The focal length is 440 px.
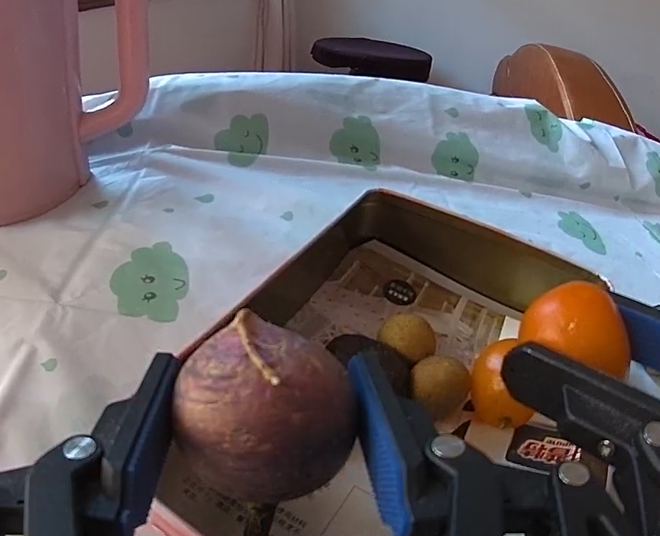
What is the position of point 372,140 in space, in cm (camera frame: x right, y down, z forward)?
(3.9, -11.0, 36.8)

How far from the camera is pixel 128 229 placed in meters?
0.261

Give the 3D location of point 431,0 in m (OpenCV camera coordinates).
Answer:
(0.613, -1.459, 2.064)

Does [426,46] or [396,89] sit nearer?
[396,89]

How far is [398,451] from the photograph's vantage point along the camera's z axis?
7.9 centimetres

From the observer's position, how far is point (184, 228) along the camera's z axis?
270mm

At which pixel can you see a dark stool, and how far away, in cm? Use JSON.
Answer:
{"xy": [370, 56], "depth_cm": 184.4}

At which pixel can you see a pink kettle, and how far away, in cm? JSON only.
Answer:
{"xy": [19, 78], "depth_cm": 21.6}

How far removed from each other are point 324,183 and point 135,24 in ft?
0.617

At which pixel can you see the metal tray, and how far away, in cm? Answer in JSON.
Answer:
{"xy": [442, 221], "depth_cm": 23.8}

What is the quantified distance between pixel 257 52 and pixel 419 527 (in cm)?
243.1

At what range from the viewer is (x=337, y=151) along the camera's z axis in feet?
1.201

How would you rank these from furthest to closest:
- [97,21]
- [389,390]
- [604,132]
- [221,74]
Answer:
1. [97,21]
2. [604,132]
3. [221,74]
4. [389,390]

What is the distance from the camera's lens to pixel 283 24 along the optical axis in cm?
204.0

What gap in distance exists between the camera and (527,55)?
1486mm

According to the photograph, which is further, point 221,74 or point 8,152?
point 221,74

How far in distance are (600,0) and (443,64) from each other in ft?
3.513

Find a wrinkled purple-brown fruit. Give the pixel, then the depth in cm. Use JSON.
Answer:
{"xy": [263, 415], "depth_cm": 8.7}

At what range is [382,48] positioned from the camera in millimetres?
1995

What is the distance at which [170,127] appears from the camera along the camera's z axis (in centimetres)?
34.5
